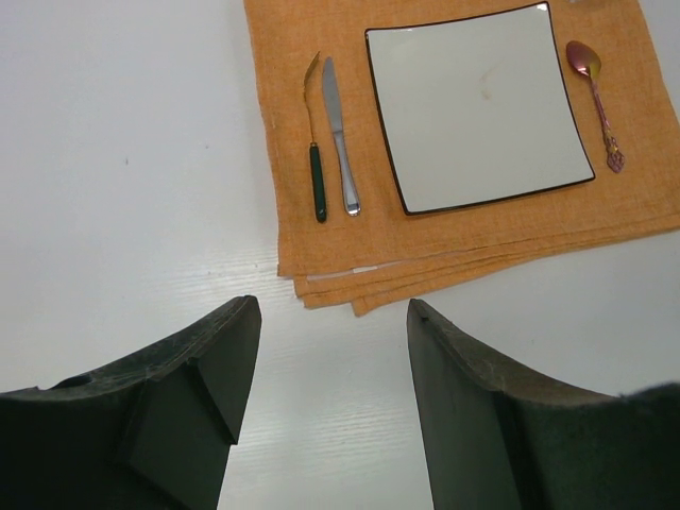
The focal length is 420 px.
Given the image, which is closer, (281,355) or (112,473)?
(112,473)

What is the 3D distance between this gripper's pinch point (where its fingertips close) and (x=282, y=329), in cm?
31.0

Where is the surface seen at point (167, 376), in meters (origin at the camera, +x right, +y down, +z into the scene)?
(-0.033, 0.022, 0.077)

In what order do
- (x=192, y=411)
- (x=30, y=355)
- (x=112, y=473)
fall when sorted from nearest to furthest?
(x=112, y=473), (x=192, y=411), (x=30, y=355)

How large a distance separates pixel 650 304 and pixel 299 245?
397mm

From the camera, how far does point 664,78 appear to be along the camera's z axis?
0.487 meters

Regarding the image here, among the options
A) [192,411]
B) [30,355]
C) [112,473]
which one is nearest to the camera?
[112,473]

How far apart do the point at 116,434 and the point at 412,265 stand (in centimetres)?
39.9

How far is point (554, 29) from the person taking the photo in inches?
19.23

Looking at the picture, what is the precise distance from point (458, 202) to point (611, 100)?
22.6 cm

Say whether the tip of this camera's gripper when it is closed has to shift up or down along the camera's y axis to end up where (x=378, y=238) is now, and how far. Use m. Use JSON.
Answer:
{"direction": "up", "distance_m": 0.038}

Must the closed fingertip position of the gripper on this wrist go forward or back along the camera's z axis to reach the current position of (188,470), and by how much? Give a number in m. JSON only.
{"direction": "back", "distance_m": 0.064}

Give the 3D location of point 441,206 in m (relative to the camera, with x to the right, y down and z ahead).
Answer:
(0.104, -0.056, 0.445)

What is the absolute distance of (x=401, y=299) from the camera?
1.475 feet

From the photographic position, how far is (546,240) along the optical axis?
45.2cm

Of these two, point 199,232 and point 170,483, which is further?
point 199,232

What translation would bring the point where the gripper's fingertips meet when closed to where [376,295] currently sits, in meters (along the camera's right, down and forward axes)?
(0.038, 0.023, 0.293)

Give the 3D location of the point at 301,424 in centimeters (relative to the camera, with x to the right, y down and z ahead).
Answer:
(-4.6, 17.4, 43.7)

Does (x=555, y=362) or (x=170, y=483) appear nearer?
(x=170, y=483)

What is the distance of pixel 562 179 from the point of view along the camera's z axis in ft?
1.478

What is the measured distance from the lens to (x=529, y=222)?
1.499ft

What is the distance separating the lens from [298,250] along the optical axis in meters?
0.438

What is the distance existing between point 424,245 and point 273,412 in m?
0.239

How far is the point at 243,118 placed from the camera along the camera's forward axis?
0.471 metres

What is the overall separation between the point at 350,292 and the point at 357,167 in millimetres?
139

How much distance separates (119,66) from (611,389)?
2.169ft

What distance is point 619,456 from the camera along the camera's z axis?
0.124 feet
